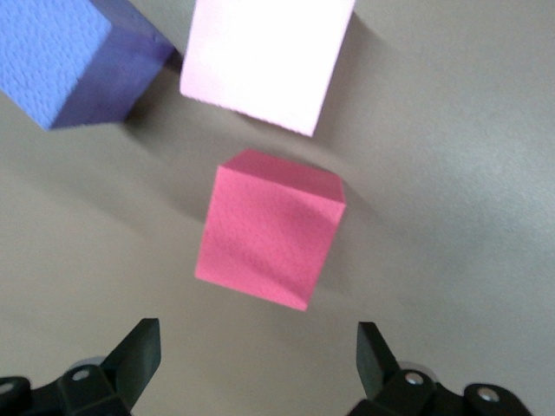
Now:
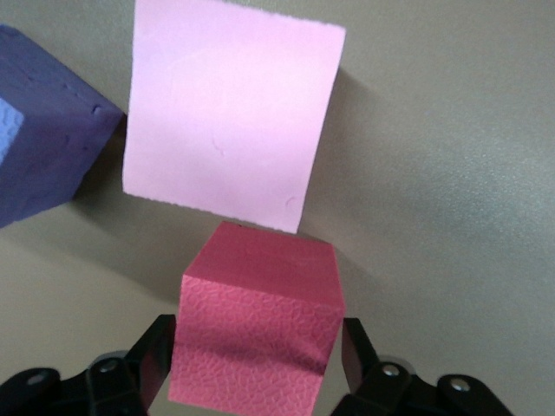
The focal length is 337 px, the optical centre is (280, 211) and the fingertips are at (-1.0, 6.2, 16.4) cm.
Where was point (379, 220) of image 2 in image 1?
[381, 159]
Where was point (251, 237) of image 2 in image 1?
[272, 160]
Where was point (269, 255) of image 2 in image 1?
[286, 169]
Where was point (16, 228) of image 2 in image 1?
[78, 136]
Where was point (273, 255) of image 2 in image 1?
[290, 170]
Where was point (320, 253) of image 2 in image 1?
[328, 177]
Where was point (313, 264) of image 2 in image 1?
[322, 180]
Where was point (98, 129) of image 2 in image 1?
[155, 57]
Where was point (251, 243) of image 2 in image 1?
[271, 162]
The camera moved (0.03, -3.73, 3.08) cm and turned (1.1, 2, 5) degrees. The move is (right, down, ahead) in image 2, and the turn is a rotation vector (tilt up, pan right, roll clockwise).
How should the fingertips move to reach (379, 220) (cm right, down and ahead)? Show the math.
Same point in image 1: (381, 159)
Lens distortion: small
Without the rotation = (381, 159) rotated by (-1.1, -2, -5) degrees = (363, 158)
Parallax in y = 158 − 220 = -62 px
Pixels from centre = 158 − 211 = -53 px
Depth = (focal length × move down − pixels from centre × move ahead) / parallax = (337 × (-3.73) − (-53) × 3.08) / (-62) = (-1257.01 − (-163.24)) / (-62) = -1093.77 / (-62) = 17.6 cm
Right of the camera = (x − centre x) × depth / focal length = (379 − 280) × 17.6 / 337 = 5.2 cm
Down from the camera = (y − centre y) × depth / focal length = (220 − 211) × 17.6 / 337 = 0.5 cm
From the fingertips = (right, down, depth) − fingertips = (5.2, 0.5, 17.6) − (-1.0, 6.2, 16.4) = (6.2, -5.7, 1.2) cm
Is that point where the fingertips would close? no
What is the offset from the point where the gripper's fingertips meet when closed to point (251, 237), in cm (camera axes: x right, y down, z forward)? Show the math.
Same point in image 1: (272, 160)
Lens distortion: small
Without the rotation = (272, 160) rotated by (-1.1, -2, -5) degrees = (256, 168)
Parallax in y = 168 − 237 = -69 px
Pixels from centre = 168 − 211 = -43 px
Depth = (focal length × move down − pixels from centre × move ahead) / parallax = (337 × (-3.73) − (-43) × 3.08) / (-69) = (-1257.01 − (-132.44)) / (-69) = -1124.57 / (-69) = 16.3 cm
Right of the camera = (x − centre x) × depth / focal length = (251 − 280) × 16.3 / 337 = -1.4 cm
Down from the camera = (y − centre y) × depth / focal length = (237 − 211) × 16.3 / 337 = 1.3 cm
From the fingertips = (right, down, depth) − fingertips = (-1.4, 1.3, 16.3) − (-1.0, 6.2, 16.4) = (-0.4, -4.9, -0.1) cm
Is that point where the fingertips would close? no
